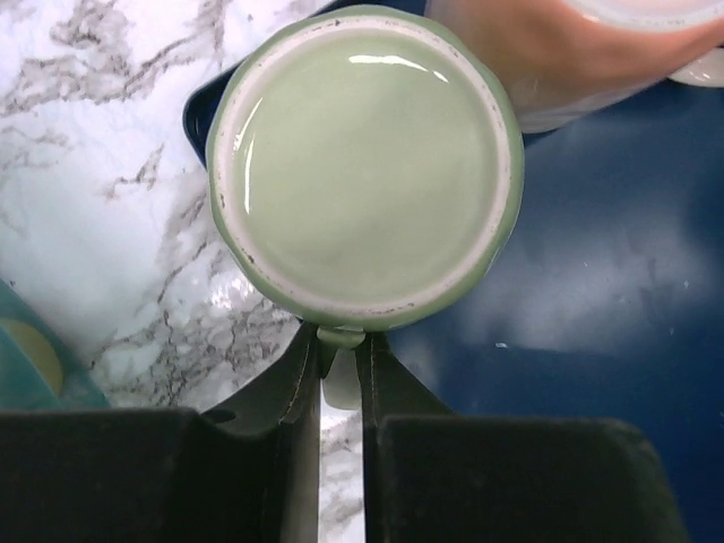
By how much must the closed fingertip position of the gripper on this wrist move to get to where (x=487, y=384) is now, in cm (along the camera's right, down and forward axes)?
(6.4, 3.2, 6.0)

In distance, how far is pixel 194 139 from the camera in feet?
0.61

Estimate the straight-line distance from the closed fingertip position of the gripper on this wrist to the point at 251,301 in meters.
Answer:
0.07

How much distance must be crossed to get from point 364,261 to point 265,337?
0.11 m

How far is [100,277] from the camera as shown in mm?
203

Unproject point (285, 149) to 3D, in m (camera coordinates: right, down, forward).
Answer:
(-0.019, -0.030, 0.103)

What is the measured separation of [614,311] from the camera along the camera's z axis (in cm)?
20.3

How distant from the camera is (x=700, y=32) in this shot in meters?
0.10

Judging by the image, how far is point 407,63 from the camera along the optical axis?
10.0cm

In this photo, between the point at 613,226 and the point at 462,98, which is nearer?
the point at 462,98

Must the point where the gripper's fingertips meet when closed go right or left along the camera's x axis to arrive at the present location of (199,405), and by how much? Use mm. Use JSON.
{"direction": "left", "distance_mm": 73}

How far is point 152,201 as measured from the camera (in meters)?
0.20

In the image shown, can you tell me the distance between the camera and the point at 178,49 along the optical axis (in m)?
0.19

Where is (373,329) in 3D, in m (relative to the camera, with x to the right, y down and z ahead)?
(0.002, 0.014, 0.115)

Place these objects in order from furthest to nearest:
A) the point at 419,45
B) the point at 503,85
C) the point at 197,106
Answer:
1. the point at 197,106
2. the point at 503,85
3. the point at 419,45

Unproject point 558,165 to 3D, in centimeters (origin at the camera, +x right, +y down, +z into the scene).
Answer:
(8.5, -4.9, 19.4)

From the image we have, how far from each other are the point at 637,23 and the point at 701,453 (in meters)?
0.21

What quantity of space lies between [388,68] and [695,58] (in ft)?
0.27

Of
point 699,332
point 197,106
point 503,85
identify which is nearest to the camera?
point 503,85

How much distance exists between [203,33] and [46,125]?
0.08 metres

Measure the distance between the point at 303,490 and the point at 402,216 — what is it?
6.3 cm

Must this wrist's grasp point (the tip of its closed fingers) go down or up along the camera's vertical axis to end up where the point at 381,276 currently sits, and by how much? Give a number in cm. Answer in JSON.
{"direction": "up", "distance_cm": 1.9}

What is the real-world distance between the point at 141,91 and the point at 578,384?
23.8 cm

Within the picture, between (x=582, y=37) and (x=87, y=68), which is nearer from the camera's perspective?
(x=582, y=37)

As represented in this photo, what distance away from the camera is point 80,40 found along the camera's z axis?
0.614ft

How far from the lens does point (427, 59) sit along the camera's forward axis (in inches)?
3.92
